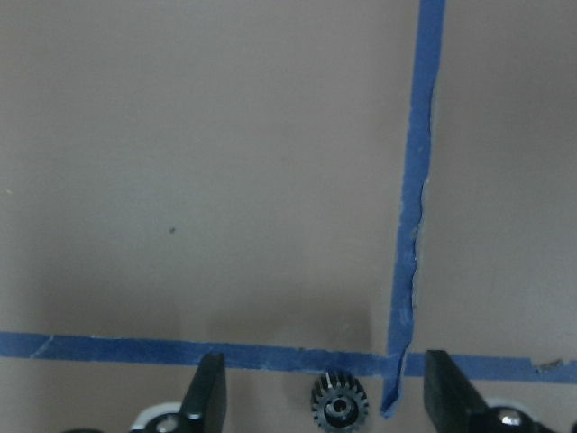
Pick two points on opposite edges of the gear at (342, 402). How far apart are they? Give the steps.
Actual span ≈ 2.2 cm
Edge pixels: (312, 402), (367, 402)
Span in pixels = 367 - 312 = 55 px
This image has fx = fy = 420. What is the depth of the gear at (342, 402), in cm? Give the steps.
Distance = focal length × actual span / span in pixels = 420 × 2.2 / 55 = 16.8 cm
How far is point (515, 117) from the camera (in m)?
0.162
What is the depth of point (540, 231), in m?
0.170
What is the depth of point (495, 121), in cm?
16.2
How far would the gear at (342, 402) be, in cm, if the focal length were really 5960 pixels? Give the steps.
Distance = focal length × actual span / span in pixels = 5960 × 2.2 / 55 = 238.4 cm
